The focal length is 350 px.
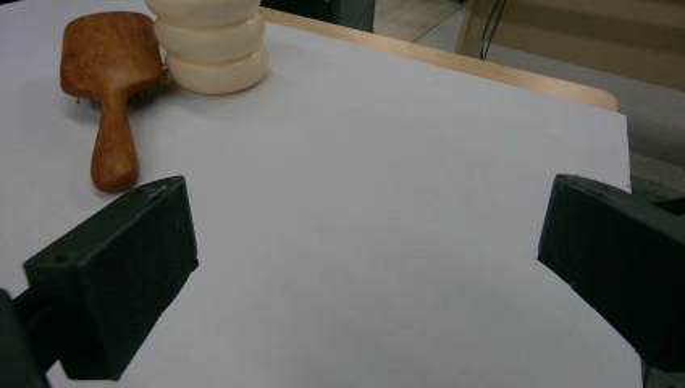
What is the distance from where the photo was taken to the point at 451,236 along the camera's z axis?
0.23m

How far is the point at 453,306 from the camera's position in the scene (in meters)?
0.20

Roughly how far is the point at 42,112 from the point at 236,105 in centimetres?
17.3

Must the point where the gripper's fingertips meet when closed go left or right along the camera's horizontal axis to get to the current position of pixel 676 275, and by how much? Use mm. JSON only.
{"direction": "right", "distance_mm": 49}

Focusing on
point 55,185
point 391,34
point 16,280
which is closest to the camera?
point 16,280

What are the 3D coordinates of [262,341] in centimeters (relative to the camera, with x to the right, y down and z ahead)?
(-4.0, 7.5, 17.8)

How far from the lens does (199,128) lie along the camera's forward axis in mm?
310

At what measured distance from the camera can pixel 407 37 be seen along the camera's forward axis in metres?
2.32

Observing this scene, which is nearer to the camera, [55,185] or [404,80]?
[55,185]

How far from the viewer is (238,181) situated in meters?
0.26

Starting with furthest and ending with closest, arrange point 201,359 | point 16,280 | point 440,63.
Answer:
point 440,63, point 16,280, point 201,359

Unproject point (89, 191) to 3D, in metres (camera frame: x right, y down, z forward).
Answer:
(-0.180, -0.001, 0.249)

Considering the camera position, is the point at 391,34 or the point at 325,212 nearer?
the point at 325,212

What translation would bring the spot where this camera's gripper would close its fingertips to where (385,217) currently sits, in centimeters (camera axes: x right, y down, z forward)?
(2.1, 1.0, 12.8)

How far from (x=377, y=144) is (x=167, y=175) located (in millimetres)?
168

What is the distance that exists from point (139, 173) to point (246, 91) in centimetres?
14.2

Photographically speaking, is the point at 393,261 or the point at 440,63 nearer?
the point at 393,261

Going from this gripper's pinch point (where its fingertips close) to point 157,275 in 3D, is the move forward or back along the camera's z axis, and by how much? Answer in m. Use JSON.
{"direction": "back", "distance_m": 0.039}

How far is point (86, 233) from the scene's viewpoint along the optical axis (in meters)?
0.06

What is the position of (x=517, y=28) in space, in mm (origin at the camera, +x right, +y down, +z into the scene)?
(667, -627, 1323)

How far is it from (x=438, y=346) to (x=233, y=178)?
0.18 meters

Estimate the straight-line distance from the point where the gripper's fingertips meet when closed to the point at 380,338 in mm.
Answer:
97

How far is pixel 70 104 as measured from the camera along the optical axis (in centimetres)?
33.0

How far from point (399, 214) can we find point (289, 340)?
0.364ft

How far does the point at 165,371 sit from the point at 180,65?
275mm

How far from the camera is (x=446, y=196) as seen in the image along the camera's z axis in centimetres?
25.6

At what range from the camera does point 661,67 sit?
115.7cm
